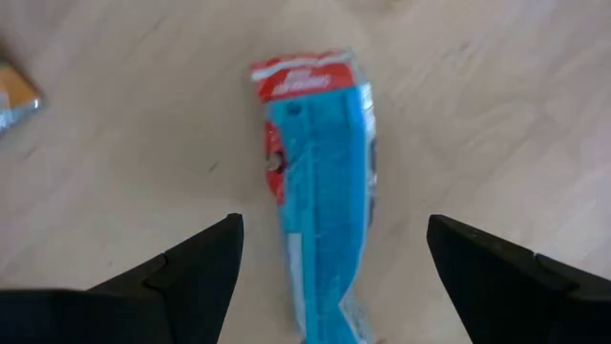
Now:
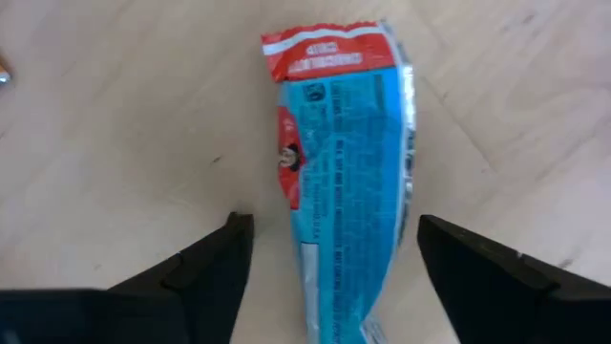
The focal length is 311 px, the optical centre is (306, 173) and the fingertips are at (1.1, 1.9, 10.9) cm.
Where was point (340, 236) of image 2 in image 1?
[319, 225]
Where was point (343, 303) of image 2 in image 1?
[323, 282]
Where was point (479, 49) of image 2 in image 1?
[427, 70]
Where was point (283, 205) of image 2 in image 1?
[270, 202]
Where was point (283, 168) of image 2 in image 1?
[269, 171]
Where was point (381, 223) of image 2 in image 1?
[352, 212]
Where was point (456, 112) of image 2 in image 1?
[413, 121]
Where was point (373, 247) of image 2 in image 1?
[347, 232]
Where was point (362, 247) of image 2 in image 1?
[337, 233]
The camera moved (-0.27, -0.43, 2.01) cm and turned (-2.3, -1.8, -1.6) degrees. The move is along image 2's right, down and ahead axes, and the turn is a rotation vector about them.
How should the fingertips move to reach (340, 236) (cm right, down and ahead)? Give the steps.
In image 1: (319, 225)
Lens distortion: small
Corrected for the turn = (319, 225) rotated by (2.3, 1.8, 1.6) degrees = (327, 213)
Parallax in y = 213 − 236 = -23 px
Pixels from centre = 213 − 173 = 40 px
Depth = (focal length × move down − pixels from centre × move ahead) ÷ parallax = (311 × (-0.43) − 40 × 2.01) ÷ (-23) = (-133.73 − 80.4) ÷ (-23) = -214.13 ÷ (-23) = 9.3 cm
Right of the camera = (x − centre x) × depth ÷ focal length = (340 − 306) × 9.3 ÷ 311 = 1.0 cm
Down from the camera = (y − centre y) × depth ÷ focal length = (236 − 173) × 9.3 ÷ 311 = 1.9 cm
Offset = (right, down, depth) − fingertips = (1.0, 1.9, 9.3) − (1.1, 1.9, 10.9) = (-0.1, 0.0, -1.6) cm
Is that point where the fingertips would close? yes
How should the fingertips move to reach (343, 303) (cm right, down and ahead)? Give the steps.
In image 1: (323, 282)
Lens distortion: small
Corrected for the turn = (323, 282) rotated by (2.3, 1.8, 1.6) degrees = (330, 269)
Parallax in y = 269 − 303 = -34 px
Pixels from centre = 269 − 173 = 96 px
Depth = (focal length × move down − pixels from centre × move ahead) ÷ parallax = (311 × (-0.43) − 96 × 2.01) ÷ (-34) = (-133.73 − 192.96) ÷ (-34) = -326.69 ÷ (-34) = 9.6 cm
Right of the camera = (x − centre x) × depth ÷ focal length = (343 − 306) × 9.6 ÷ 311 = 1.1 cm
Down from the camera = (y − centre y) × depth ÷ focal length = (303 − 173) × 9.6 ÷ 311 = 4.0 cm
Offset = (right, down, depth) − fingertips = (1.1, 4.0, 9.6) − (1.1, 1.9, 10.9) = (0.0, 2.1, -1.3) cm
Is that point where the fingertips would close? maybe
